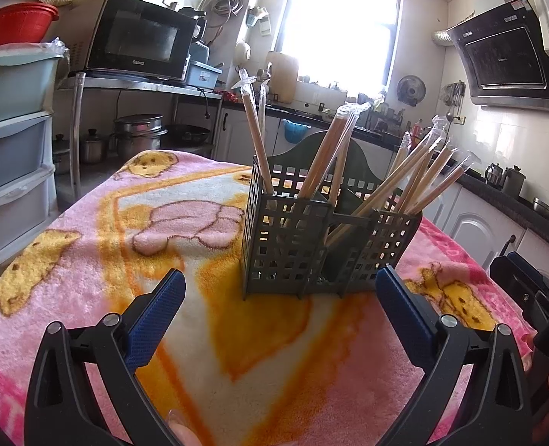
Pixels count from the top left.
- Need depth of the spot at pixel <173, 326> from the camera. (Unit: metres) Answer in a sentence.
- The distance from the camera to the spot at pixel <173, 326> is 0.169 m.
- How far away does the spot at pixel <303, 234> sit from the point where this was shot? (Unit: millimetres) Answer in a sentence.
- The distance between the lens and the spot at pixel <303, 234> is 201 mm.
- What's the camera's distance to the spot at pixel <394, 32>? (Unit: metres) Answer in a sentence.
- The camera is separated from the spot at pixel <394, 32> by 1.525 m.
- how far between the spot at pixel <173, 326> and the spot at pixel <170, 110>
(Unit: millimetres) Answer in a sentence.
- Between the spot at pixel <173, 326> and the spot at pixel <170, 110>, the distance is 1702 mm.
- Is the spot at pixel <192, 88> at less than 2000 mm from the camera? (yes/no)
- yes
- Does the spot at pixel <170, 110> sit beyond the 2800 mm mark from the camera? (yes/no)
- no
